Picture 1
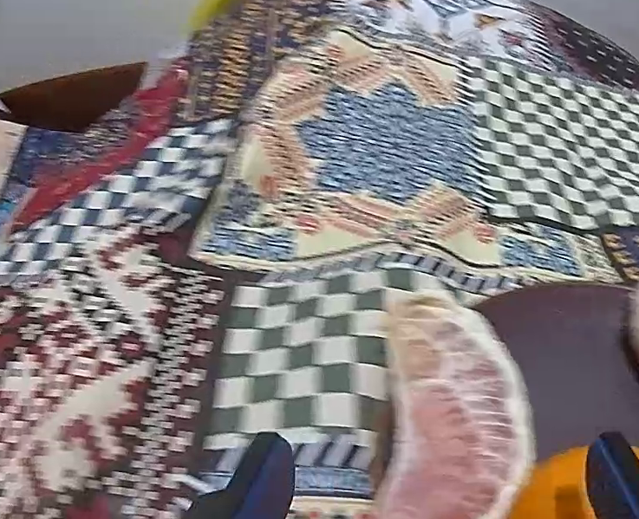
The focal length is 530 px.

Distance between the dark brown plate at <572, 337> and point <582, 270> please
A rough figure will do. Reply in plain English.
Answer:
Straight-line distance, the dark brown plate at <572, 337> to point <582, 270>: 9 cm.
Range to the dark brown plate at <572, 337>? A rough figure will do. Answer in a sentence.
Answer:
The distance from the camera to the dark brown plate at <572, 337> is 22 cm.
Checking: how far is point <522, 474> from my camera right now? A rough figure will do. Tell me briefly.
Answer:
Point <522, 474> is at a depth of 16 cm.
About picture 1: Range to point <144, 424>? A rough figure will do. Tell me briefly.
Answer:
Point <144, 424> lies at roughly 20 cm from the camera.
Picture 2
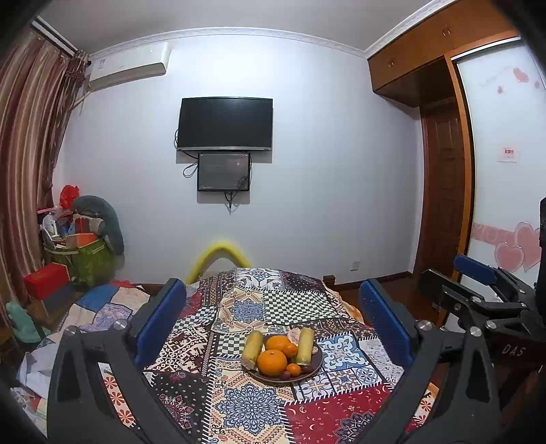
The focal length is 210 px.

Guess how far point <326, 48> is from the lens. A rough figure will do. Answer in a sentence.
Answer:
From the look of it, point <326, 48> is 153 cm from the camera.
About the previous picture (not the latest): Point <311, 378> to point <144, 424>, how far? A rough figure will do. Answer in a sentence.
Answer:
The actual distance between point <311, 378> and point <144, 424> is close to 7 cm.
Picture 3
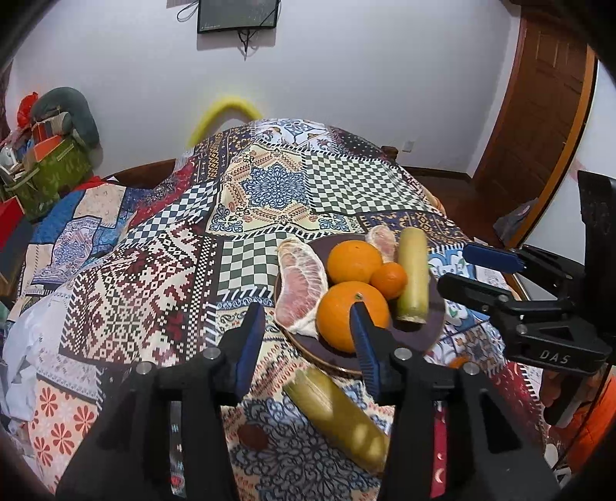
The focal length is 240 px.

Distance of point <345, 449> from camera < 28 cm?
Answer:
Yes.
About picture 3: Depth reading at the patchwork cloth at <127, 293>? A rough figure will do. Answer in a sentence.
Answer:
The picture puts the patchwork cloth at <127, 293> at a depth of 21 cm.
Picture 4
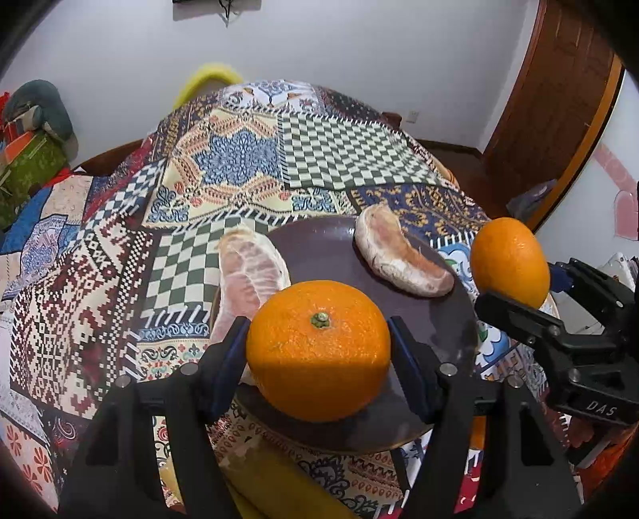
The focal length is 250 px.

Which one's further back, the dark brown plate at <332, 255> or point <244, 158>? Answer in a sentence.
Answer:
Seen from the camera, of the dark brown plate at <332, 255> and point <244, 158> the further one is point <244, 158>.
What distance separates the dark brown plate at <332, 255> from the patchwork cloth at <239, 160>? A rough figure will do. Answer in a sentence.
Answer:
The segment joining the dark brown plate at <332, 255> and the patchwork cloth at <239, 160> has a length of 20 cm.
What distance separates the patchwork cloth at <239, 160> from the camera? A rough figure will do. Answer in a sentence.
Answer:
Measured from the camera, the patchwork cloth at <239, 160> is 30 cm away.
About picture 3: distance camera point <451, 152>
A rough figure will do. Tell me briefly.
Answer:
Point <451, 152> is at a depth of 169 cm.
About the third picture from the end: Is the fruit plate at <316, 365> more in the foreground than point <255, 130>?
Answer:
Yes.
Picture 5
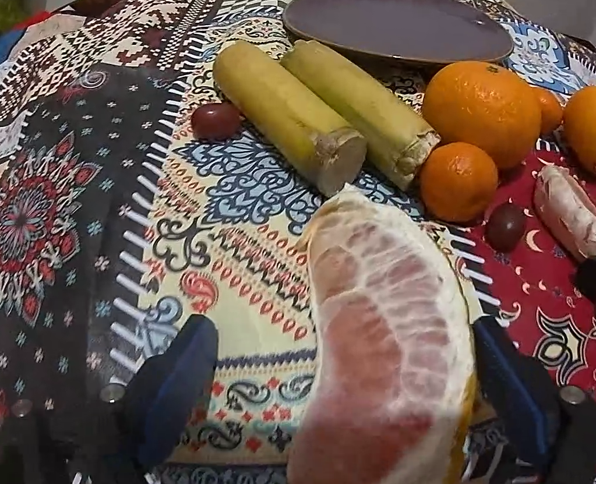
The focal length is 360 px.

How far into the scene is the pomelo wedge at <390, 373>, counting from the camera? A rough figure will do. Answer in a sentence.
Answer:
The camera is separated from the pomelo wedge at <390, 373> by 9 cm.
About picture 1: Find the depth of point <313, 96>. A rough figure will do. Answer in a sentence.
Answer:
Seen from the camera, point <313, 96> lies at a depth of 36 cm.
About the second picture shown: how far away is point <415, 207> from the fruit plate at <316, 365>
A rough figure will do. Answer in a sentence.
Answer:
Going straight from the fruit plate at <316, 365> to point <415, 207> covers 227 cm.
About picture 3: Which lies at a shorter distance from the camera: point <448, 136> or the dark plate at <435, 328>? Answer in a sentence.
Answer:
Of point <448, 136> and the dark plate at <435, 328>, the camera is closer to the dark plate at <435, 328>.
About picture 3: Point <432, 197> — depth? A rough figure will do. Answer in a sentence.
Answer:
Relative to the camera, point <432, 197> sits at a depth of 58 cm.
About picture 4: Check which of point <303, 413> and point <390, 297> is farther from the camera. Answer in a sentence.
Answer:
Of point <303, 413> and point <390, 297>, the one with the larger depth is point <390, 297>.
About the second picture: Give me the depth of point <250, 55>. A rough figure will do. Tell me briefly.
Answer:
The range from the camera to point <250, 55> is 143 cm.
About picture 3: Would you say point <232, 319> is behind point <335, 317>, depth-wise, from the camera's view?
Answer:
Yes.
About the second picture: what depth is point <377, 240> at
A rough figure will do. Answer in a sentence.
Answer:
From the look of it, point <377, 240> is 195 cm from the camera.
